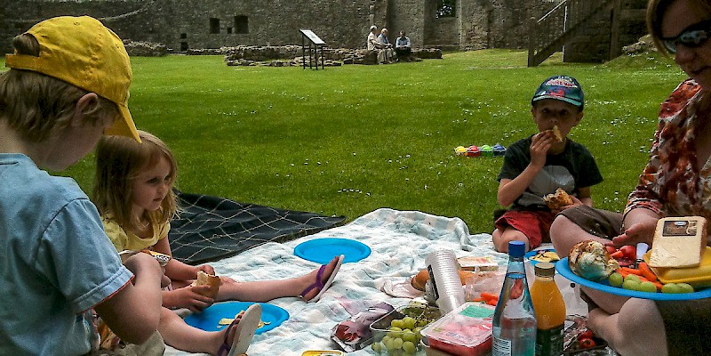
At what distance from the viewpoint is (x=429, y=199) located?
5457 millimetres

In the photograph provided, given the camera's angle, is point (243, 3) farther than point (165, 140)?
Yes

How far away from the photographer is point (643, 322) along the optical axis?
224cm

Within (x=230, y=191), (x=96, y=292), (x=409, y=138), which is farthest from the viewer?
(x=409, y=138)

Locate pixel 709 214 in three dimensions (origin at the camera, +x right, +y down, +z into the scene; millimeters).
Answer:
(1347, 140, 2506)

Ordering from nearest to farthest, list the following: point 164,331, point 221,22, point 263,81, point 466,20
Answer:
point 164,331
point 263,81
point 466,20
point 221,22

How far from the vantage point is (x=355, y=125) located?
9.34m

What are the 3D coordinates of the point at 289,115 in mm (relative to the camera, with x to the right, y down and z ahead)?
(-1049, -992, 10438)

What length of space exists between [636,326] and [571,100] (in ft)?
6.08

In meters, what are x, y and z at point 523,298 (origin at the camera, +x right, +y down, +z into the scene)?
(0.55, 0.39, 2.14)

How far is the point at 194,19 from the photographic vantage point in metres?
36.4

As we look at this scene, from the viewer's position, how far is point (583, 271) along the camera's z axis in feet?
7.13

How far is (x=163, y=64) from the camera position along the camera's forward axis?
24.3 meters

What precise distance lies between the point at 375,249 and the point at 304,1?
30.8m

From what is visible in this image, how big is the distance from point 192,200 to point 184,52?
32.4 metres

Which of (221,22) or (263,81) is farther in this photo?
(221,22)

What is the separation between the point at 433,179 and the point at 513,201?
80.9 inches

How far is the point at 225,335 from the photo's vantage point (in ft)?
8.83

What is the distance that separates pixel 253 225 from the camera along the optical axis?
15.5 feet

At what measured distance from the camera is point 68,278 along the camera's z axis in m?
1.74

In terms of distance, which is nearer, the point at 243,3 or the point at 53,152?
the point at 53,152

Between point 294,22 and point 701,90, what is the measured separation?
3248 cm

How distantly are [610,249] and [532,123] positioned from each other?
6320 millimetres
